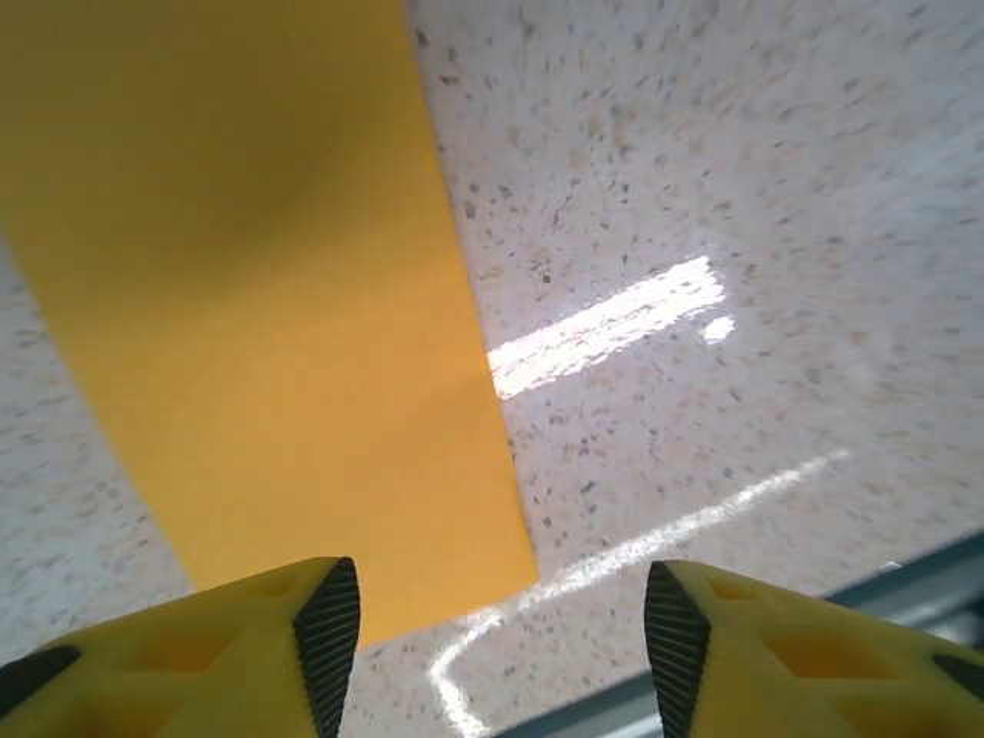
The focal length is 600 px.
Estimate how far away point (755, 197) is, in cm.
16.0
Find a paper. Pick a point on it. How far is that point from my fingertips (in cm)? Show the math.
Where the fingertips would meet: pixel (500, 588), depth ≈ 9.3 cm
Paper: pixel (226, 216), depth ≈ 14.2 cm
Forward = object depth − fingertip depth = 14.2 − 9.3 = 4.9 cm
Right of the fingertips ≈ -6.4 cm
Down from the fingertips ≈ -7.0 cm
Distance = √(forward² + right² + down²) = √(4.9² + (-6.4)² + (-7.0)²) = 10.7 cm
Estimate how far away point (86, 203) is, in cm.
13.6
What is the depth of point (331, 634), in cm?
8.1
